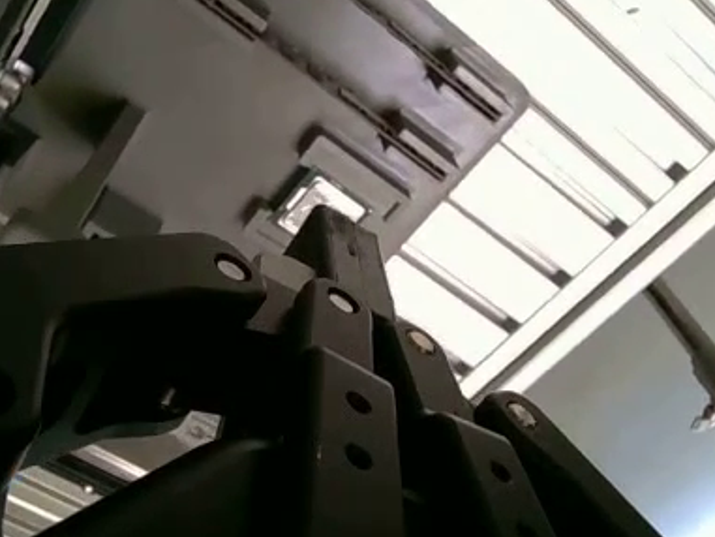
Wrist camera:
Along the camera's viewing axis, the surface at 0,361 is 7.2 centimeters out.
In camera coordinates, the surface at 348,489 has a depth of 7.6 centimeters.
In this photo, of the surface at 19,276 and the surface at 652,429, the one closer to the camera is the surface at 19,276.
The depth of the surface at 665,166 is 38.4 centimeters.
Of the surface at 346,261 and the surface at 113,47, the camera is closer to the surface at 346,261.
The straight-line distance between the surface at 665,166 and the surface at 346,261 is 29.1 centimeters.
